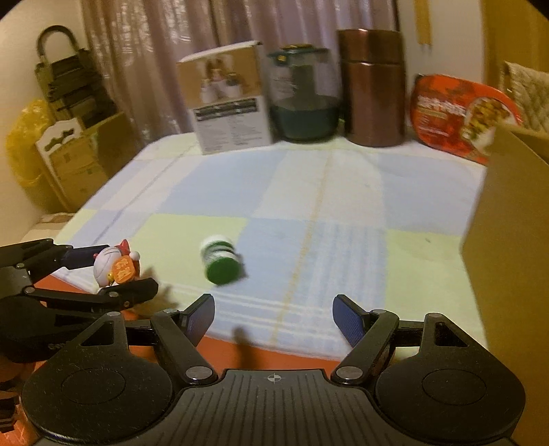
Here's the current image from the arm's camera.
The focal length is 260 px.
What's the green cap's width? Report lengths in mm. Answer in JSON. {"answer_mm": 29}
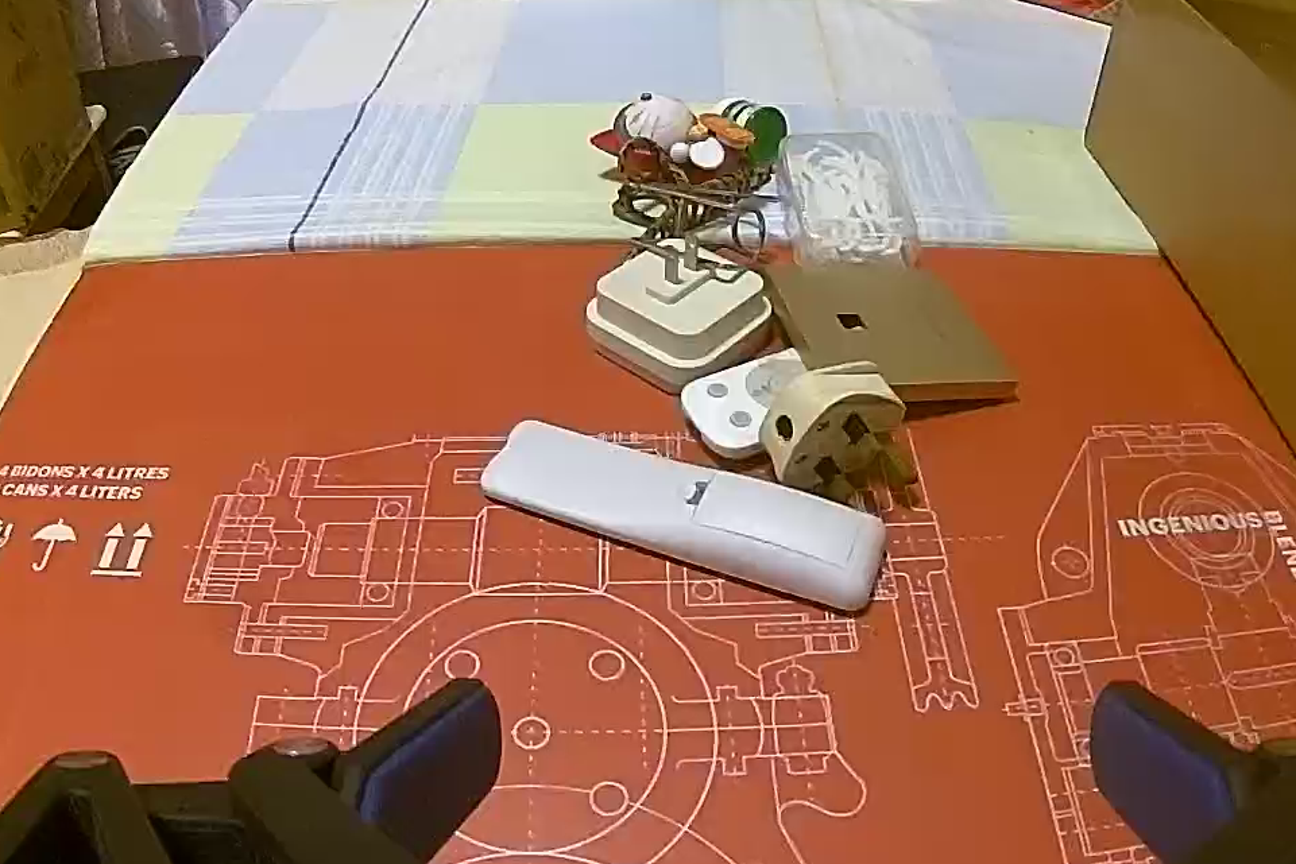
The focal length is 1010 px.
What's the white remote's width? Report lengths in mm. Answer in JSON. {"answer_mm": 35}
